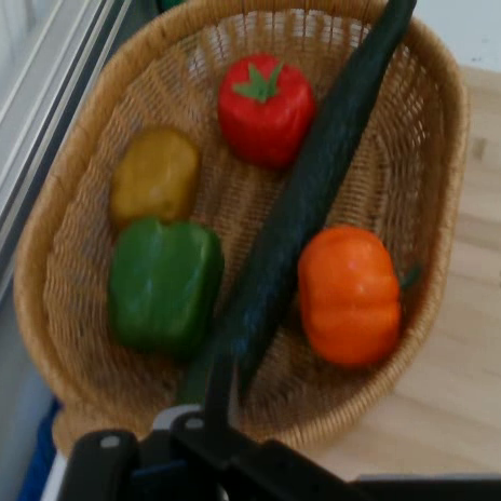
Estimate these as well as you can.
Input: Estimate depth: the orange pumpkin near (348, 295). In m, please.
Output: Maybe 0.364 m.
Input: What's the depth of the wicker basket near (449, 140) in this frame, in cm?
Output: Close to 42.2 cm.
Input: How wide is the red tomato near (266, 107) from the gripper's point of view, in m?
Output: 0.069 m, roughly.
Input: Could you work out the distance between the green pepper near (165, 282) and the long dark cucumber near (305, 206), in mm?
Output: Roughly 104 mm.
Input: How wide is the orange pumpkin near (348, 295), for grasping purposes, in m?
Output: About 0.061 m, judging by the image.
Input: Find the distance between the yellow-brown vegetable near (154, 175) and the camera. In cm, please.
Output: Approximately 44.9 cm.
